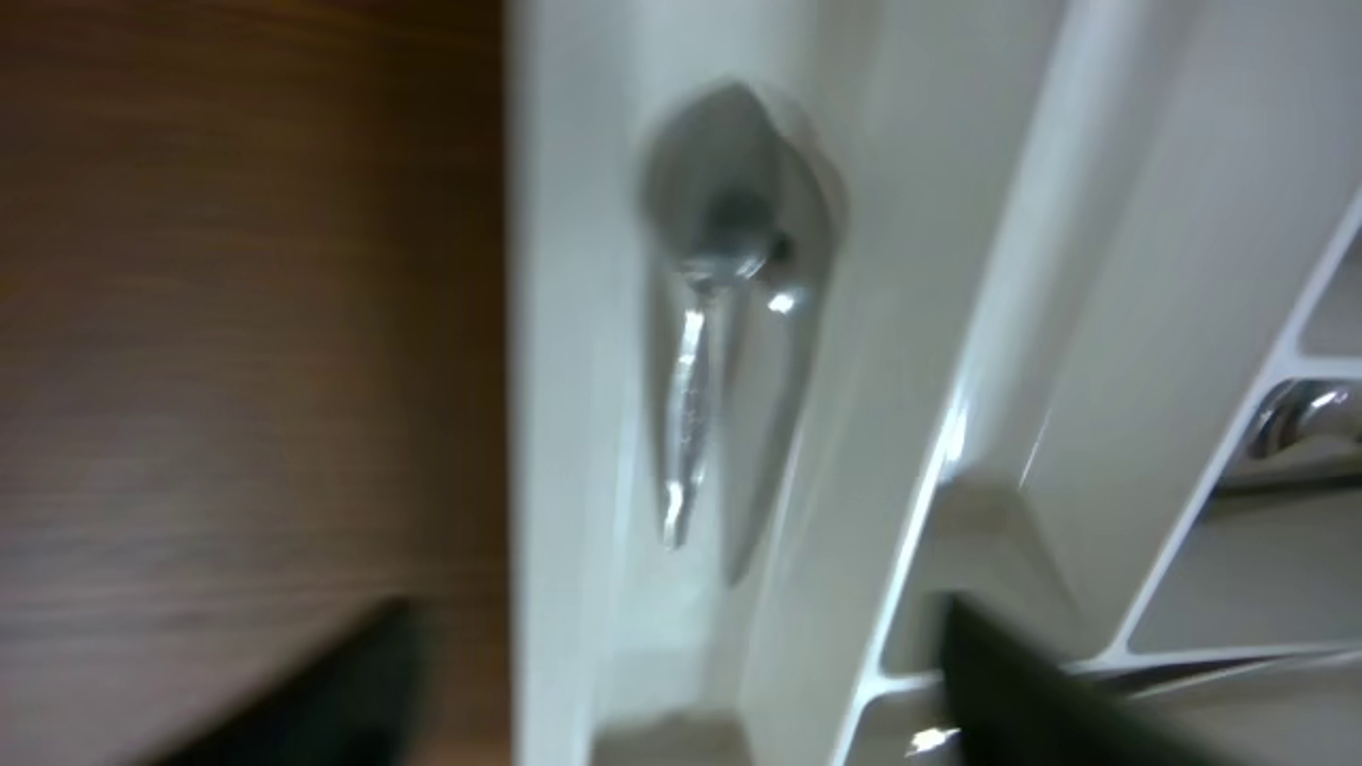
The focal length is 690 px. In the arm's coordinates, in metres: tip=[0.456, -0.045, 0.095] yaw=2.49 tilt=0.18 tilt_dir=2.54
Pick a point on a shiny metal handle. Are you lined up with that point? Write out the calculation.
Shiny metal handle: pixel (688, 396)
Going straight down, the gripper lands at: (611, 350)
Offset right in the image ≈ 0.022 m
Offset up in the image ≈ -0.015 m
Image right, in the arm's axes = (cos(yaw), sin(yaw)) = (cos(2.49), sin(2.49)) = (-0.795, 0.606)
Image up, in the arm's axes = (-sin(yaw), cos(yaw)) = (-0.606, -0.795)
Move = offset right × image right + offset up × image up = 0.022 × (-0.795, 0.606) + (-0.015) × (-0.606, -0.795) = (-0.008, 0.025) m
New position = tip + move = (0.456, -0.045) + (-0.008, 0.025) = (0.448, -0.020) m
Length of the move = √((-0.008)² + 0.025²) = 0.026 m
Lined up (within 0.02 m)? 0.026 ≥ 0.02, so no
